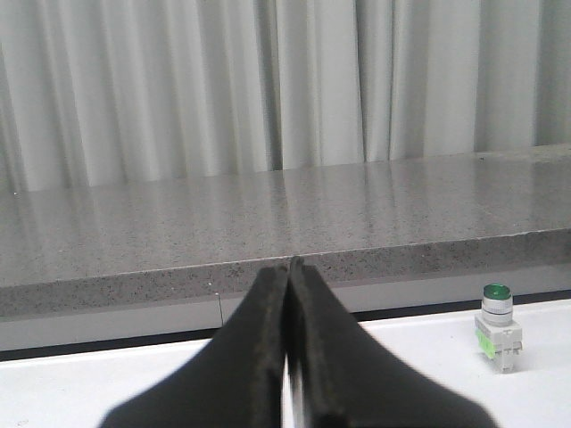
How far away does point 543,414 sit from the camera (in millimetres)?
371

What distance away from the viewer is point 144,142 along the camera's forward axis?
3.561ft

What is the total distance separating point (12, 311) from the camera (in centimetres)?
51.7

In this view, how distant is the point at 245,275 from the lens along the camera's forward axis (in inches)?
20.58

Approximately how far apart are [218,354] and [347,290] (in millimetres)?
477

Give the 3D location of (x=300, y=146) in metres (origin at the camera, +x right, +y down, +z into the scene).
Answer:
(0.036, -0.122, 1.121)

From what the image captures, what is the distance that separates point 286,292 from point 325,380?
4.6 centimetres

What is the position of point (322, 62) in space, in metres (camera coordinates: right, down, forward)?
(0.087, -0.317, 1.058)

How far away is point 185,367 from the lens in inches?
2.84

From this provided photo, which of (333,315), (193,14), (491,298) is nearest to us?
(333,315)

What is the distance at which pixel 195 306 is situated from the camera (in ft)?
1.756

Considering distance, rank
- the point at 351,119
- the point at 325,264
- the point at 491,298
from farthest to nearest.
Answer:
1. the point at 351,119
2. the point at 325,264
3. the point at 491,298

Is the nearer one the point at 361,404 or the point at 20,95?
the point at 361,404

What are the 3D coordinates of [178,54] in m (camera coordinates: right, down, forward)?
(-0.256, -0.333, 1.050)

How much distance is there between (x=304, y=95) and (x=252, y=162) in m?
0.214

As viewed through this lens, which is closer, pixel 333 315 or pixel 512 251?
pixel 333 315

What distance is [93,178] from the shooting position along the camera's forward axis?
1.102 metres

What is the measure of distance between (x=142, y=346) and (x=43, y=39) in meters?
0.854

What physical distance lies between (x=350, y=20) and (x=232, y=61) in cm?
29.5

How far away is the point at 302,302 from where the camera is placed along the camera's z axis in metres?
0.098

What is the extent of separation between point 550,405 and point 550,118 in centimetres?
99.4

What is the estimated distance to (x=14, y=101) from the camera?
1.040 meters

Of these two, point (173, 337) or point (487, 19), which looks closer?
point (173, 337)
